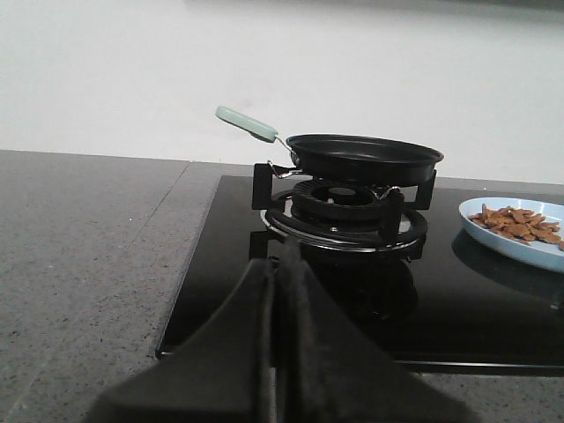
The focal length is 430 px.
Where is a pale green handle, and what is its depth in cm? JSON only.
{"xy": [261, 131], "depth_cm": 42.1}
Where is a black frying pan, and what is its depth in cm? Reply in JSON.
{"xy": [365, 160], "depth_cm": 38.6}
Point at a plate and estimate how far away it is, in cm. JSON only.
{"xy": [545, 256], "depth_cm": 38.3}
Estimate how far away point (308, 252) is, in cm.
39.5
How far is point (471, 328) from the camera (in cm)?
29.8
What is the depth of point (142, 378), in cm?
6.1
